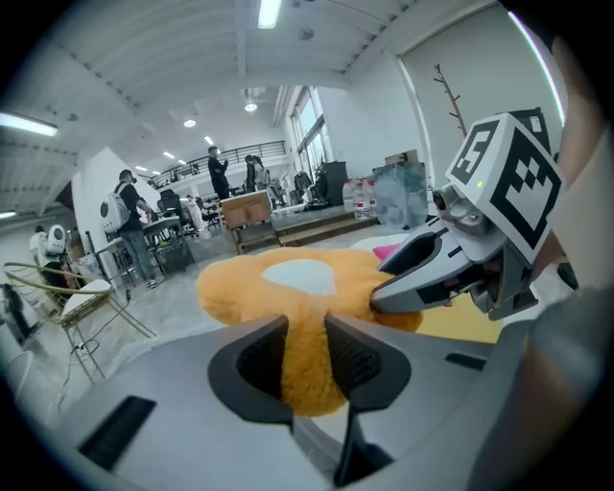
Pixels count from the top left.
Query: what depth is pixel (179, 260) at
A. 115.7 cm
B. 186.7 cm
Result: B
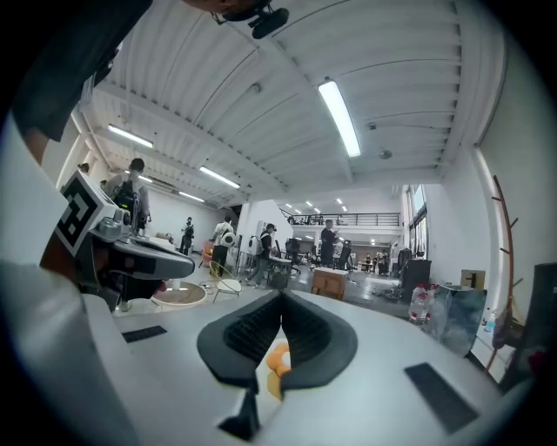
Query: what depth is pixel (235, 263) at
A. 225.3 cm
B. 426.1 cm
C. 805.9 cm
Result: B
